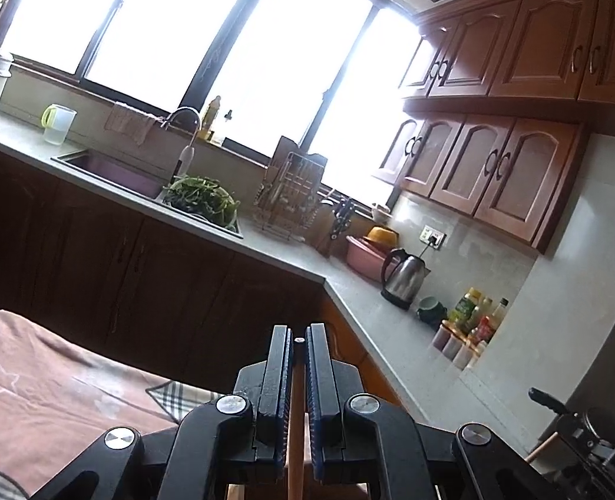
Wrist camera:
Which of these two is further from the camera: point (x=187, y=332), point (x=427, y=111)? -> Point (x=427, y=111).
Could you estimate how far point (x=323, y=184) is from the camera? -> 2.07 m.
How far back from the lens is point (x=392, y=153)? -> 1.87 m.
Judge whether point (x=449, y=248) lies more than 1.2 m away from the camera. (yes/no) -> Yes.
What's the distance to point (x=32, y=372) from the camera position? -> 0.37 m.
